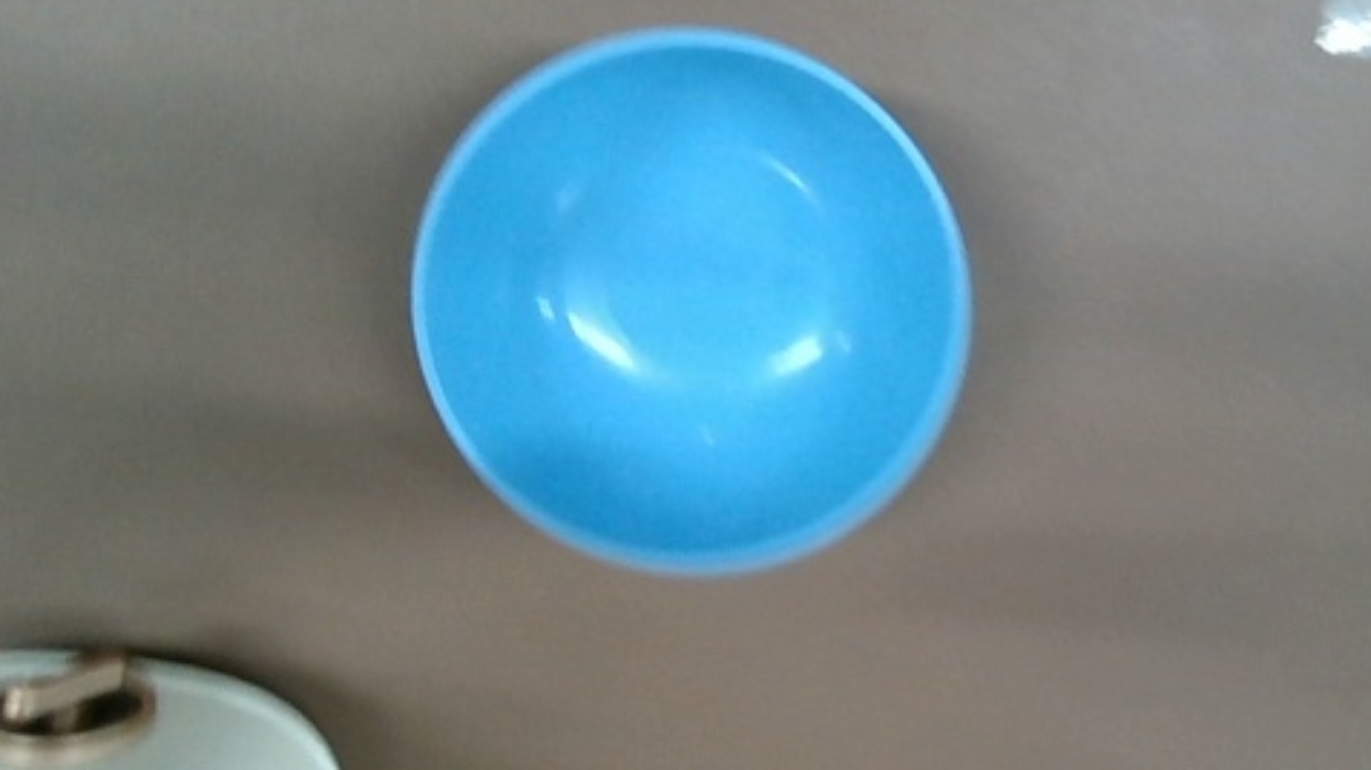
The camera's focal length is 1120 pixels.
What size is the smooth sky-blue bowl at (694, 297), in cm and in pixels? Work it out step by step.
Real span ≈ 13.5 cm
Opposite edges: (412, 301), (970, 301)
Span in pixels = 970 - 412 = 558 px
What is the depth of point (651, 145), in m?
0.294
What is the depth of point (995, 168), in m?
0.326
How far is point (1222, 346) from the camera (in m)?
0.349
